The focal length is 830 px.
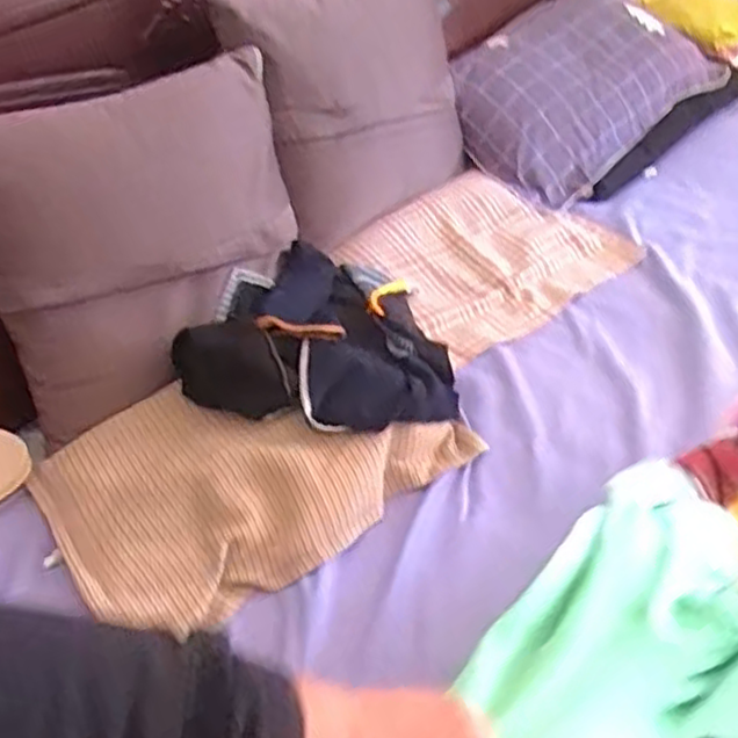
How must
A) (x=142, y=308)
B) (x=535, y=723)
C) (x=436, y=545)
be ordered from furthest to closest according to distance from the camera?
(x=142, y=308) > (x=436, y=545) > (x=535, y=723)

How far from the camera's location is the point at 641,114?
152.7 centimetres

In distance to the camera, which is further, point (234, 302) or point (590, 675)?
point (234, 302)

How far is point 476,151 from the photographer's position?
4.832 ft

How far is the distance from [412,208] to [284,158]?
23.1cm

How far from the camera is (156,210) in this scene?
1.128m

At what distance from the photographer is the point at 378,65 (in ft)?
4.290

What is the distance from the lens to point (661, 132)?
1589 millimetres

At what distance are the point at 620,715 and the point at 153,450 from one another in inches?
24.09

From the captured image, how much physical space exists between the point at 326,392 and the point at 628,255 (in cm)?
63.9

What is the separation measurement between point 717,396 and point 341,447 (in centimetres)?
49.4

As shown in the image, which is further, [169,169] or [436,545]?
[169,169]

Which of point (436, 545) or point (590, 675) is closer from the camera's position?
point (590, 675)

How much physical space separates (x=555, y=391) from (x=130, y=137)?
63.8 cm

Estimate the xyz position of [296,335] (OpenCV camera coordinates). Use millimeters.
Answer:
(-89, -41, 1017)

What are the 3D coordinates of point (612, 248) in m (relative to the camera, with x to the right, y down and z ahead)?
(0.403, -0.199, 1.361)

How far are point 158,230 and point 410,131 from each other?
0.417 meters

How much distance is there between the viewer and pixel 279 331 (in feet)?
3.328

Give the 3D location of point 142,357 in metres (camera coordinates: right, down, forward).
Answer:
(-0.287, -0.014, 1.053)

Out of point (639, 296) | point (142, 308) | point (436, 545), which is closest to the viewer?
point (436, 545)

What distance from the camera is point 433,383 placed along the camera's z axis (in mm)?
1011

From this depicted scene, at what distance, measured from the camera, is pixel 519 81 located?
150.9 centimetres

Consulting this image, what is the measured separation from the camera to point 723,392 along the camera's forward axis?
3.491 feet
